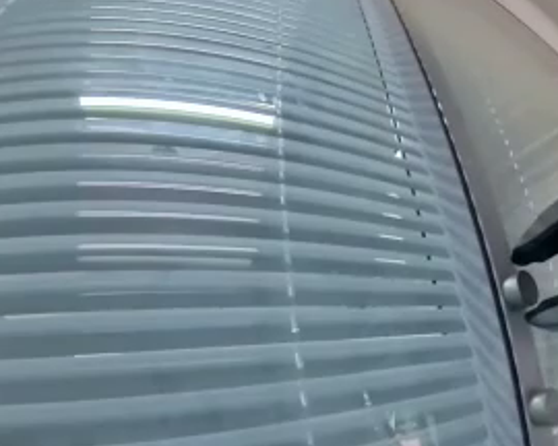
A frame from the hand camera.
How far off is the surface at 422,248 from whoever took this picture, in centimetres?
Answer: 20.8
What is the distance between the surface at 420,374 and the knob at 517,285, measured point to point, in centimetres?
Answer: 10.3
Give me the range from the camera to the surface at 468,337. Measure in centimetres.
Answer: 17.3
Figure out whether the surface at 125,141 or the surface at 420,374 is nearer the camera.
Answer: surface at 420,374
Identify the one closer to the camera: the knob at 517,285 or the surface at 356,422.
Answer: surface at 356,422
